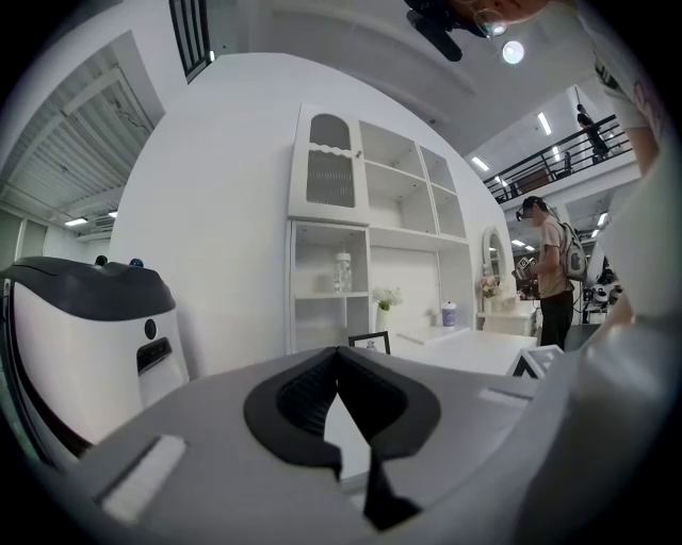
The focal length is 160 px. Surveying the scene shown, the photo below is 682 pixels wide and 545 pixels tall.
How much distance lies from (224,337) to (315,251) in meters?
0.590

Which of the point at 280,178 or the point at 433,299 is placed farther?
the point at 433,299

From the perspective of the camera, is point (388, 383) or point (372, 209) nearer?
point (388, 383)

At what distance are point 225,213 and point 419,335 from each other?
3.783 ft

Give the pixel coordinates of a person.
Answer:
[549,271]

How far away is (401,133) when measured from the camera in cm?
114.2

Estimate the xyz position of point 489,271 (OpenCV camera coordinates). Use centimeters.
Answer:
(144.2, 1.1, 121.2)

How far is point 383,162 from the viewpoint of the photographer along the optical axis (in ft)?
3.234

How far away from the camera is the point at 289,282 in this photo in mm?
485

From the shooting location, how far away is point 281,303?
2.278 feet

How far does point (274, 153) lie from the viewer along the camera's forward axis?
2.478ft

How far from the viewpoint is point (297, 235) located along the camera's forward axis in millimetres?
626

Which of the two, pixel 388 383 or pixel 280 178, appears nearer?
pixel 388 383

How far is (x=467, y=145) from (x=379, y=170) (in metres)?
5.773

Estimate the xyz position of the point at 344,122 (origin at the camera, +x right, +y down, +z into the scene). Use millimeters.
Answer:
(26, -721, 618)

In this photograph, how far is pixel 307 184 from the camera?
52.1 centimetres

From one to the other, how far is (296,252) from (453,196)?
1011mm

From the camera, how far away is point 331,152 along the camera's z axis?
1.870 feet
